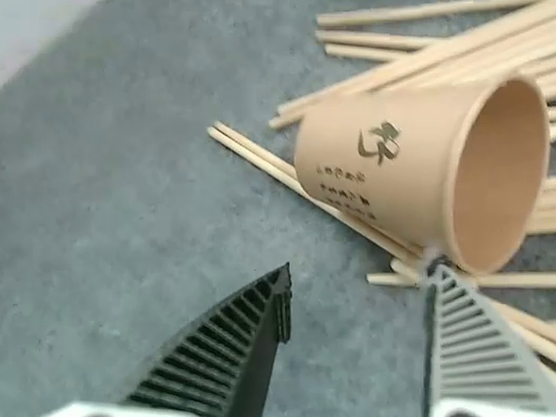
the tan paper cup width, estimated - 2.2 inches
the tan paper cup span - 3.7 inches
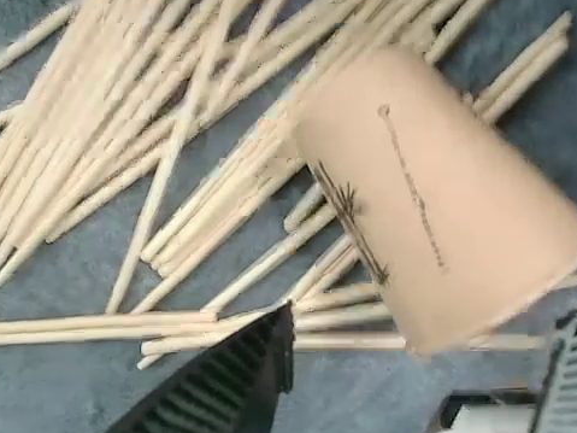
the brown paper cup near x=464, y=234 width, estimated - 2.2 inches
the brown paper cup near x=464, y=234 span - 3.6 inches
